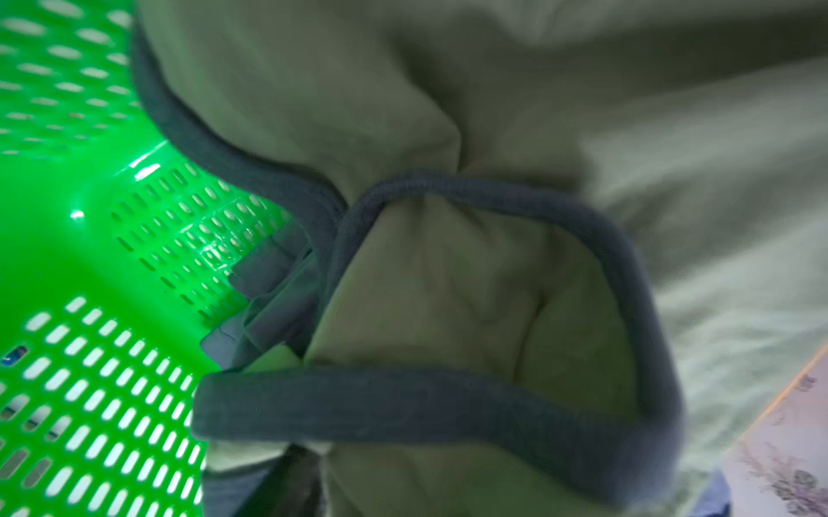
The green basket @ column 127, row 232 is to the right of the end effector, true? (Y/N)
N
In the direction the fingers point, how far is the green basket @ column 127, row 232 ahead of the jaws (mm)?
Roughly 58 mm.
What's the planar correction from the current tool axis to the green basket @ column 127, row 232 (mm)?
Left by 126 mm, up by 38 mm.
